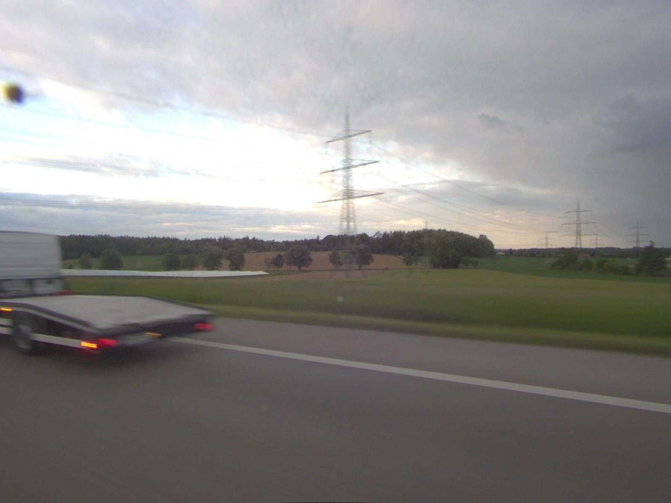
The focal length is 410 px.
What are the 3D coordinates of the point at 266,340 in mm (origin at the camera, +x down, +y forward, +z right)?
(1680, 8059, -1356)

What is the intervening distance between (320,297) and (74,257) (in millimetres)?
6805

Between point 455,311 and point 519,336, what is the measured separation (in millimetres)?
2576

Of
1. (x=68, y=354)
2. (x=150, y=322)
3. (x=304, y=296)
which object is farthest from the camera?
(x=304, y=296)

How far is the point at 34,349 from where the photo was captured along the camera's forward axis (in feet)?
23.0

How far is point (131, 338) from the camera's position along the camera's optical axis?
510 centimetres

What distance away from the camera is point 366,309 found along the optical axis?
11.8 m

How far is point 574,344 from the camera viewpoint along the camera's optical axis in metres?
7.47

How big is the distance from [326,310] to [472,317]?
13.8 feet

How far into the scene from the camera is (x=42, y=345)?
7398mm

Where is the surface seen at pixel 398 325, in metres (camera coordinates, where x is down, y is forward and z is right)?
(1.62, 9.32, 1.42)

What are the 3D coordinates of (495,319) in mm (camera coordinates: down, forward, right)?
(1597, 10062, 3878)

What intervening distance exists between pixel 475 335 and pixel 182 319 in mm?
5655

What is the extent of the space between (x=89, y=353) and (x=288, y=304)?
700 centimetres

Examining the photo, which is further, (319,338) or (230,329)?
(319,338)

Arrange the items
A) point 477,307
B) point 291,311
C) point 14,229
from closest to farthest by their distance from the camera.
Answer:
point 14,229
point 477,307
point 291,311

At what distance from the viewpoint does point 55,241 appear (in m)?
8.60

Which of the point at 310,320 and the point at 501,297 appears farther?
the point at 501,297

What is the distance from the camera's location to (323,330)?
364 inches

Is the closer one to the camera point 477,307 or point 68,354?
point 68,354

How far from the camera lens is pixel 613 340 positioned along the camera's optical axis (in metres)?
7.51

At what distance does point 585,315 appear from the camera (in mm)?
9333

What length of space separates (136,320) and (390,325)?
5.56m
